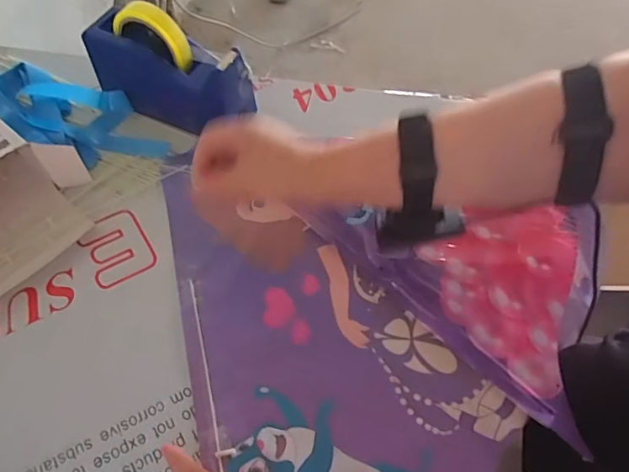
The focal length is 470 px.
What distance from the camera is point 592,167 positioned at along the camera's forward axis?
348 millimetres

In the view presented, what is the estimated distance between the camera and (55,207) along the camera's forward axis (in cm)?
51.1

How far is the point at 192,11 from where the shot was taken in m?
1.48

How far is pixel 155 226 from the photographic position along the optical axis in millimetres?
508

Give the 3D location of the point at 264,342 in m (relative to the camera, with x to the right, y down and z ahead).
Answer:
(-0.048, 0.101, 0.433)

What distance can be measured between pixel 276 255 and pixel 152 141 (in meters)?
0.22

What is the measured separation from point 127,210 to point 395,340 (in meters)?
0.32

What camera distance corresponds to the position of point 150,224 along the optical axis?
0.51m

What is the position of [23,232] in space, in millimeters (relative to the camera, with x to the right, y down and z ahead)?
(-325, -4, 488)

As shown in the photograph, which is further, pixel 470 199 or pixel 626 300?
pixel 626 300

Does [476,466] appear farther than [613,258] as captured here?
No

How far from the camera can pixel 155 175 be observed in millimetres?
543

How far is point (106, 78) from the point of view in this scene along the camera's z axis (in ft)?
1.91

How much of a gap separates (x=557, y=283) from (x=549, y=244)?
1.69 inches

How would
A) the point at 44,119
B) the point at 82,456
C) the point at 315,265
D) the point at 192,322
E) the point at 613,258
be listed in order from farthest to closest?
the point at 613,258 > the point at 44,119 > the point at 315,265 > the point at 192,322 > the point at 82,456

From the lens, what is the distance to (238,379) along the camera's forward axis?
16.30 inches

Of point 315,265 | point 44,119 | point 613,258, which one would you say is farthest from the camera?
point 613,258

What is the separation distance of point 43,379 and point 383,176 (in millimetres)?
358

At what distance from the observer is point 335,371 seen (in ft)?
1.38

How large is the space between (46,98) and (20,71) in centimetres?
6.4

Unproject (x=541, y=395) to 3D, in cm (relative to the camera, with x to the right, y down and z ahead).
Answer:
(18.9, 13.6, 41.4)

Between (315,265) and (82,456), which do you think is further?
(315,265)

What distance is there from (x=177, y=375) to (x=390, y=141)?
274mm
